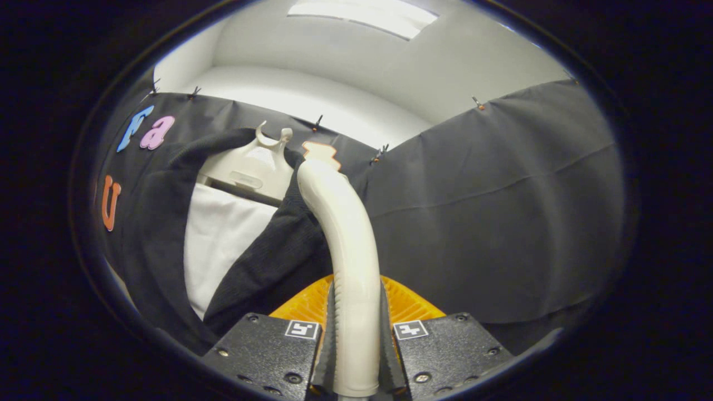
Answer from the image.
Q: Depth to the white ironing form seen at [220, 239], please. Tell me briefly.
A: Somewhere near 0.15 m.
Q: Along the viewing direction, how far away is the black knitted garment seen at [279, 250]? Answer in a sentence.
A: The depth is 0.17 m.
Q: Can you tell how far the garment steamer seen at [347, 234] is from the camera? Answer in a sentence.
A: Its depth is about 0.12 m.
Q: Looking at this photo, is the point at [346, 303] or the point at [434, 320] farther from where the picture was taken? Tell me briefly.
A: the point at [346, 303]
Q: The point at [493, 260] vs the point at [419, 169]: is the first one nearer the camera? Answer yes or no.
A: yes
